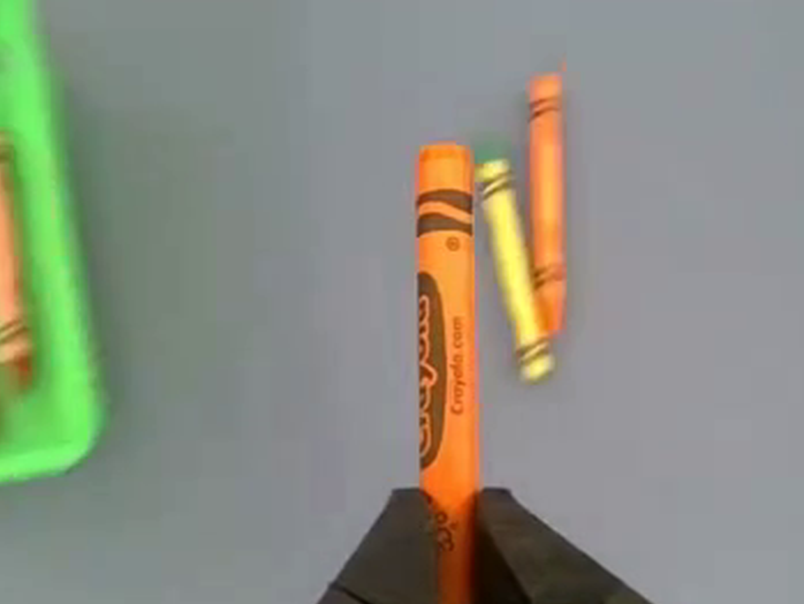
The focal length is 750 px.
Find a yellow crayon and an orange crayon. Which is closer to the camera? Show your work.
Yellow crayon: pixel (498, 192), depth ≈ 26.2 cm
Orange crayon: pixel (445, 169), depth ≈ 10.9 cm
Comparison: 10.9 < 26.2
Closer to the camera: orange crayon
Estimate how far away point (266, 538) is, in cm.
25.8
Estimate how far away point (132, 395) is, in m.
0.259
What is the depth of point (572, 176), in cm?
26.9
